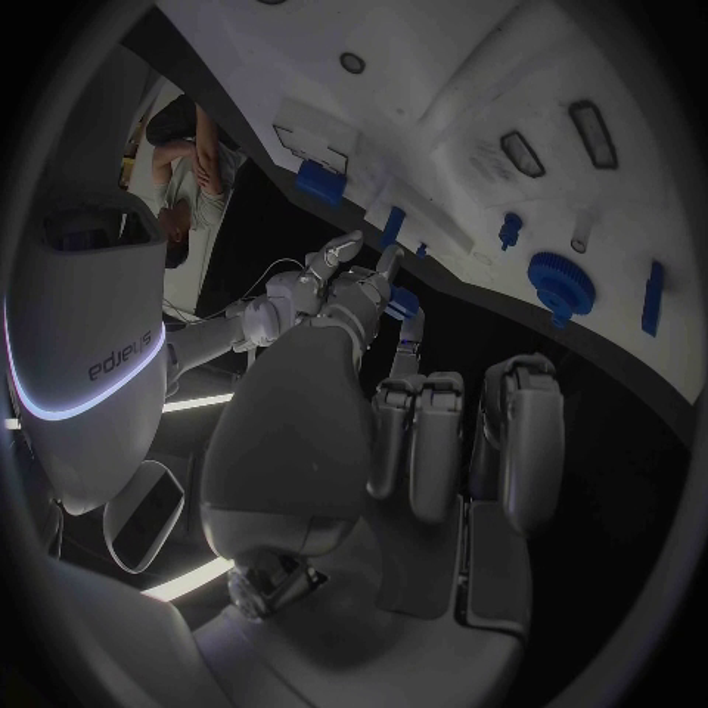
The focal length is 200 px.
Question: Checking: how far is point (x=446, y=192) from my camera right now, in cm? Roughly is fine.
Answer: 13 cm

Question: Checking: how far is point (x=475, y=201) from my camera right now, in cm? Roughly is fine.
Answer: 11 cm

Question: Checking: how far is point (x=382, y=196) from my camera right now, in cm? Roughly is fine.
Answer: 19 cm

Question: Checking: how far is point (x=475, y=164) from my camera right now, in cm? Roughly is fine.
Answer: 8 cm

Question: Checking: how far is point (x=518, y=251) from my camera right now, in cm? Roughly is fine.
Answer: 13 cm

Question: Checking: how far is point (x=238, y=157) from my camera right now, in cm? Roughly is fine.
Answer: 79 cm

